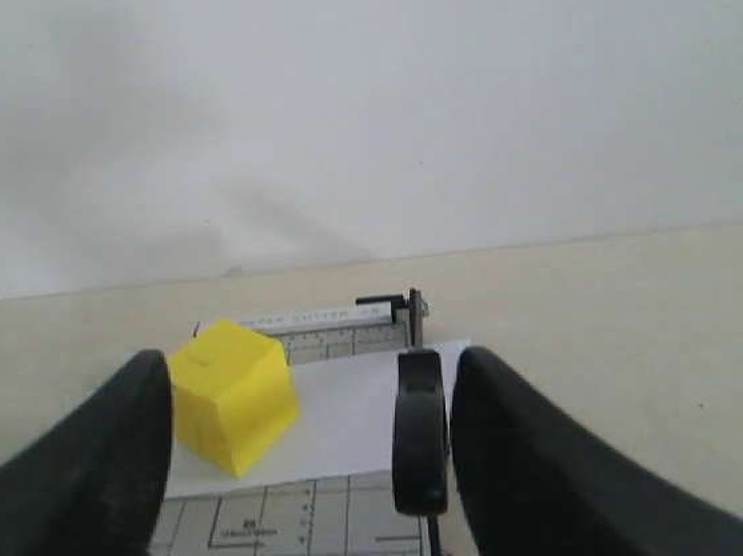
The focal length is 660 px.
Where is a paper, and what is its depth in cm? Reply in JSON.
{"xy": [340, 436], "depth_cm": 42.2}
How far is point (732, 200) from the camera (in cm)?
60.1
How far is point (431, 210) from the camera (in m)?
0.640
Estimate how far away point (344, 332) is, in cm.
51.8
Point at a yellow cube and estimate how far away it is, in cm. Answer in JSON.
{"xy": [231, 379], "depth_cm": 39.8}
